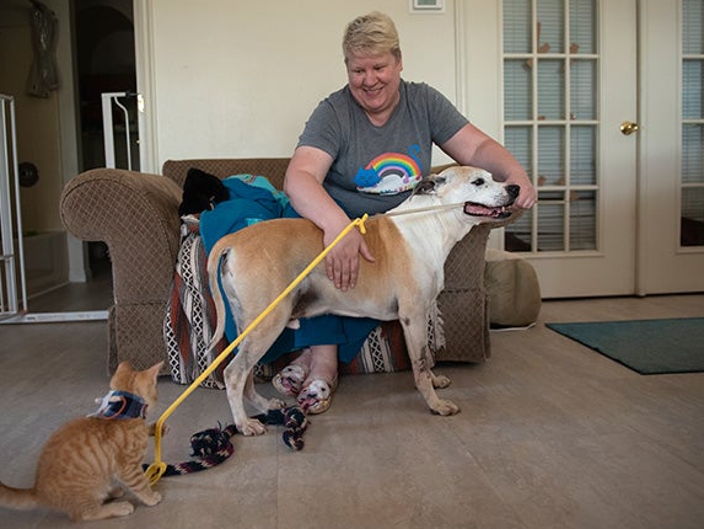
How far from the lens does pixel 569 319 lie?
2885 mm

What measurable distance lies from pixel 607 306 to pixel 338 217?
218cm

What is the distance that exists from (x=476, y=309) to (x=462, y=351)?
152 mm

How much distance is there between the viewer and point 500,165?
1786 millimetres

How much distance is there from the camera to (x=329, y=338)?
1.84 metres

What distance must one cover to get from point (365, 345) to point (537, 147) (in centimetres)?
200

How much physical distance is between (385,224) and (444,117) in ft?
1.49

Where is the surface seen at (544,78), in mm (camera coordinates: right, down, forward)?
(1105, -1069, 3427)

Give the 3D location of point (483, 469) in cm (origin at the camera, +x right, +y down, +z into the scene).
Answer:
(27, 42, 123)

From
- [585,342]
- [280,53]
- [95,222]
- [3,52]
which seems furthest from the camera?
[3,52]

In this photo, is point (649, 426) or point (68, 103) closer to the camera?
point (649, 426)

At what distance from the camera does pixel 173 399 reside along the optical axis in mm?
1813

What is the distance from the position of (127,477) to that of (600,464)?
0.94 meters

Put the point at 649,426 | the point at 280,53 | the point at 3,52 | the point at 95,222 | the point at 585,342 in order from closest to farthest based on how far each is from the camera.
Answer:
the point at 649,426, the point at 95,222, the point at 585,342, the point at 280,53, the point at 3,52

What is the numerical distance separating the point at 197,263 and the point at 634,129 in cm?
273

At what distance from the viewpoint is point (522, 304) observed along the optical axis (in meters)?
2.70

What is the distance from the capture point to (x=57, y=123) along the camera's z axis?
16.2 ft

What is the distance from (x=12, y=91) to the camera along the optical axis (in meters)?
4.73

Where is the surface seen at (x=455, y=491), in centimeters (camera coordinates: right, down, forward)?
(20, 43, 114)

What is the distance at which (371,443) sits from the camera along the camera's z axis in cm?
139

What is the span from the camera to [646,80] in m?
3.41

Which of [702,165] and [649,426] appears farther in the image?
[702,165]

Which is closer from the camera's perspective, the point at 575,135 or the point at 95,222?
the point at 95,222
